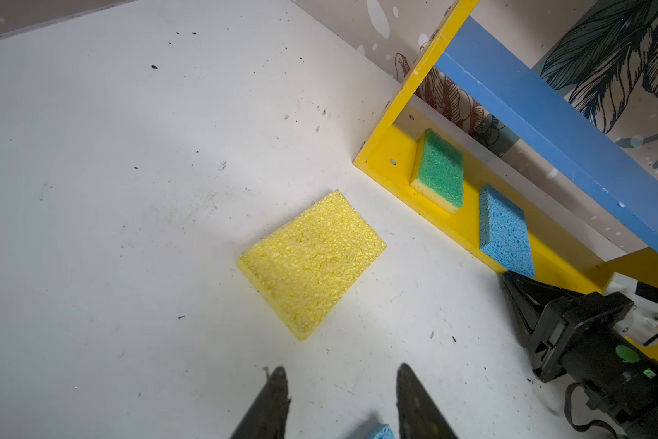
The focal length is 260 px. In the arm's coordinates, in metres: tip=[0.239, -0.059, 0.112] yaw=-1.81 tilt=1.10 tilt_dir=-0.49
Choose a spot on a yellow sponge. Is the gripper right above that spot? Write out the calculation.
Yellow sponge: at (310, 260)
Spot straight below the gripper: (268, 393)
Offset right in the image ≈ 0.018 m
Offset up in the image ≈ 0.089 m
Image right, in the arm's axes = (cos(yaw), sin(yaw)) = (cos(-1.81), sin(-1.81)) = (-0.237, -0.972)
Image up, in the arm's axes = (-sin(yaw), cos(yaw)) = (0.972, -0.237)
Move = offset right × image right + offset up × image up = 0.018 × (-0.237, -0.972) + 0.089 × (0.972, -0.237) = (0.082, -0.039) m
Target = tip + move = (0.239, -0.059) + (0.082, -0.039) = (0.321, -0.098) m
Distance to move = √(0.082² + (-0.039)²) = 0.091 m
Lined up (within 0.02 m)? 0.091 ≥ 0.02, so no
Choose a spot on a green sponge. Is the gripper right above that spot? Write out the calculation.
Green sponge: at (436, 181)
Spot straight below the gripper: (268, 393)
Offset right in the image ≈ 0.176 m
Offset up in the image ≈ 0.218 m
Image right, in the arm's axes = (cos(yaw), sin(yaw)) = (cos(-1.81), sin(-1.81)) = (-0.237, -0.972)
Image up, in the arm's axes = (-sin(yaw), cos(yaw)) = (0.972, -0.237)
Move = offset right × image right + offset up × image up = 0.176 × (-0.237, -0.972) + 0.218 × (0.972, -0.237) = (0.170, -0.223) m
Target = tip + move = (0.239, -0.059) + (0.170, -0.223) = (0.409, -0.282) m
Distance to move = √(0.170² + (-0.223)²) = 0.280 m
Lined up (within 0.02 m)? 0.280 ≥ 0.02, so no
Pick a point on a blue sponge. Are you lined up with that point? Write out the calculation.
Blue sponge: at (503, 231)
Spot straight below the gripper: (268, 393)
Offset right in the image ≈ 0.290 m
Offset up in the image ≈ 0.181 m
Image right, in the arm's axes = (cos(yaw), sin(yaw)) = (cos(-1.81), sin(-1.81)) = (-0.237, -0.972)
Image up, in the arm's axes = (-sin(yaw), cos(yaw)) = (0.972, -0.237)
Move = offset right × image right + offset up × image up = 0.290 × (-0.237, -0.972) + 0.181 × (0.972, -0.237) = (0.107, -0.325) m
Target = tip + move = (0.239, -0.059) + (0.107, -0.325) = (0.346, -0.384) m
Distance to move = √(0.107² + (-0.325)²) = 0.342 m
Lined up (within 0.02 m)? 0.342 ≥ 0.02, so no
